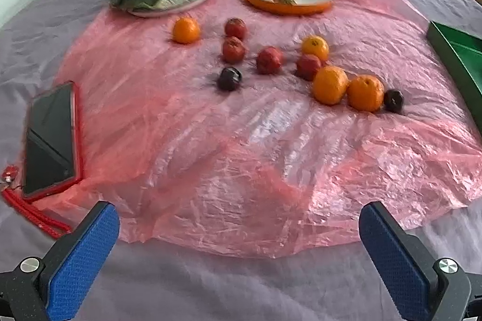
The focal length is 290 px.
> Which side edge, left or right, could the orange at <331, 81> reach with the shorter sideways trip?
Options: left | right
right
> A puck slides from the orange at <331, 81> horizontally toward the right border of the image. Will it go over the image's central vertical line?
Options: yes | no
no
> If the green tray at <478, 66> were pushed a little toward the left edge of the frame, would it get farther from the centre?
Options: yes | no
no
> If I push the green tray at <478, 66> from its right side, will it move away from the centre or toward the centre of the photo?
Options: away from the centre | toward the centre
toward the centre
